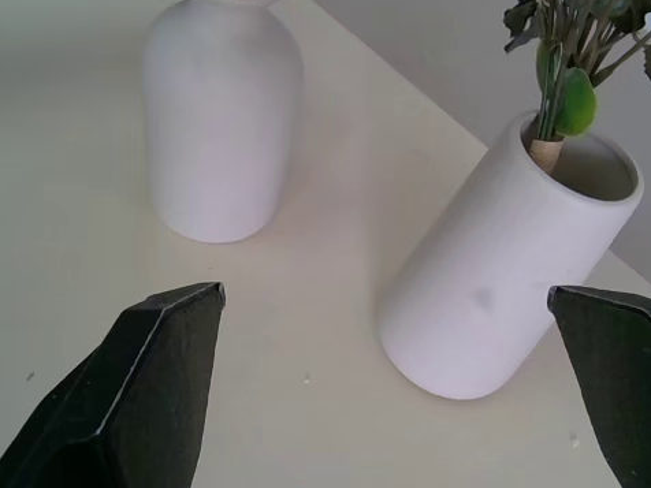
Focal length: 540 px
Please report the distance between the lens and the spot at pixel (259, 125).
1) 12.1 cm
2) 26.2 cm
2
How far does the spot at pixel (528, 309) lie from the point of view of this shot?
1) 248.1 cm
2) 51.9 cm
3) 113.5 cm
4) 23.7 cm
4
Camera distance of the spot at pixel (343, 283)?
1) 17.3 cm
2) 33.0 cm
3) 120.1 cm
4) 62.9 cm
2
Distance of the spot at pixel (435, 125) from the lens?
1) 46.6 cm
2) 30.2 cm
1
I'm trying to figure out how much farther back the spot at pixel (157, 200) is than the spot at pixel (160, 394). Any idea?
1) 50.3 cm
2) 24.1 cm
3) 105.2 cm
2
i need the depth for the spot at pixel (395, 88)
1) 48.9 cm
2) 99.3 cm
1
How distant is the spot at pixel (343, 283) from the spot at pixel (435, 125)?
1) 20.5 cm
2) 60.0 cm
3) 42.0 cm
4) 29.4 cm
1
